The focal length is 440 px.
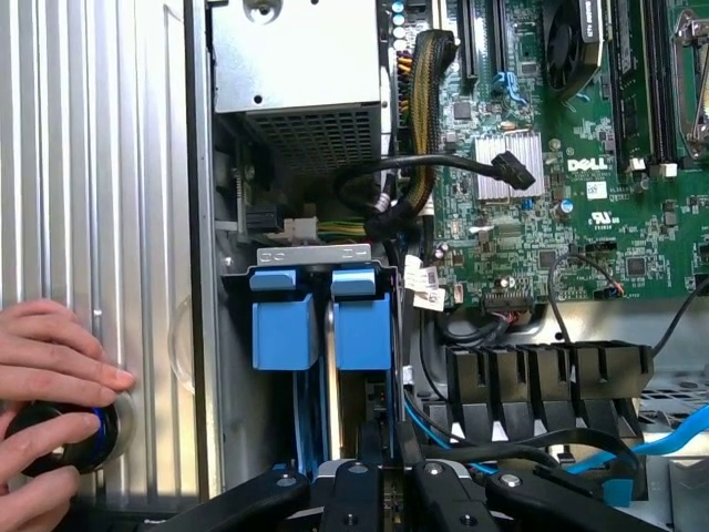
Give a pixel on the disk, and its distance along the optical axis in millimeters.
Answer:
[362, 333], 165 millimeters

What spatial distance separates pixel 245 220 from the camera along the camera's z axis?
0.184 meters

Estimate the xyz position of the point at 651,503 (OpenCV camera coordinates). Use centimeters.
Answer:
(14.5, 11.3, 21.0)

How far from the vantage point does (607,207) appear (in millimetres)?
295

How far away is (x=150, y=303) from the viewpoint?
33.9 cm

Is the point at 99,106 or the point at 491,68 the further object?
the point at 99,106

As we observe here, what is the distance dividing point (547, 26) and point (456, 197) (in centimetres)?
12.7

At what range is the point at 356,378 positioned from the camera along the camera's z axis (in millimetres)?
171

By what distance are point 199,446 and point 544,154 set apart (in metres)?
0.276

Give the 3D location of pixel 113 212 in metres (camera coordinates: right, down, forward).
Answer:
(-0.191, -0.047, 0.345)

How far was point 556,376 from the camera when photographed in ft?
0.726

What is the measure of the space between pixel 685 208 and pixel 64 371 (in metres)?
0.436

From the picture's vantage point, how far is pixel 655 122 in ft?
0.916

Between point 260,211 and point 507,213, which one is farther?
point 507,213

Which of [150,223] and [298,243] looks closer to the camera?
[298,243]

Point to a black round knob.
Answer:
(86,451)

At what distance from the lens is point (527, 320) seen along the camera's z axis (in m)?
0.309

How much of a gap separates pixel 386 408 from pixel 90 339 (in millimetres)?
253

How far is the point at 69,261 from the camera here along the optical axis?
0.345 meters
